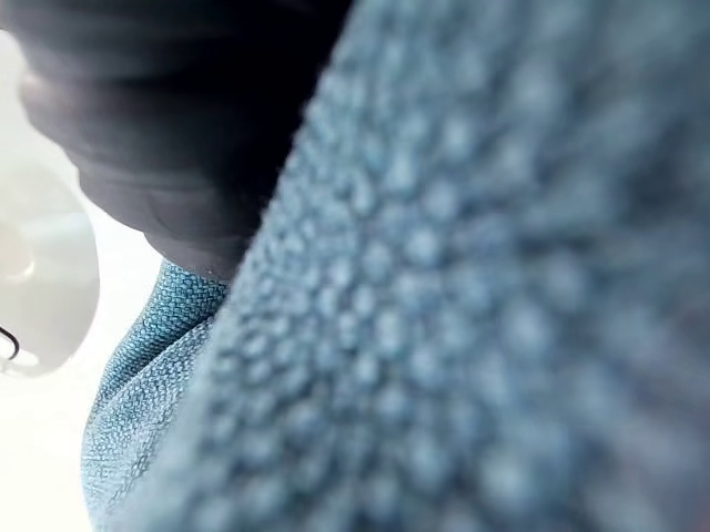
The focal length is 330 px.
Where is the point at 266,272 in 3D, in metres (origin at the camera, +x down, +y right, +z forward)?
(-0.001, -0.012, 0.050)

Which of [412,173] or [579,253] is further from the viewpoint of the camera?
[412,173]

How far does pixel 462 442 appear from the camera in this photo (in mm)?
48

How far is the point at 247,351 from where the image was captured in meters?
0.05

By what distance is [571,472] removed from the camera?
0.142ft

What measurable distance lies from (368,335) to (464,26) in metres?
0.04

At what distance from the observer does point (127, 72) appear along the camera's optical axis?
4.3 centimetres

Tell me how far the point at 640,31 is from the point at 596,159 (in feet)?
0.04

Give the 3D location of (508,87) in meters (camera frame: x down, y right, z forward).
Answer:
(-0.020, 0.017, 0.034)

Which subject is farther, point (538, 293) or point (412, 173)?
point (412, 173)

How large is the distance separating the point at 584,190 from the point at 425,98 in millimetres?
19

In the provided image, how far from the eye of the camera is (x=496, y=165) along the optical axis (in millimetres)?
35

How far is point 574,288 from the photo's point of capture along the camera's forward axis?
0.03 metres

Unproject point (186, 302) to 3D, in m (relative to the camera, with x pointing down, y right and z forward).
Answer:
(0.006, -0.039, 0.082)

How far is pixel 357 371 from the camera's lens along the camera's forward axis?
0.04 meters

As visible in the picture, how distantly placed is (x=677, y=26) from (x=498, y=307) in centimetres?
2.8

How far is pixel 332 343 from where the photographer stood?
0.134 ft

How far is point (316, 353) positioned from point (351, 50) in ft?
0.12

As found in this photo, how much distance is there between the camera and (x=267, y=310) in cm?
4.7
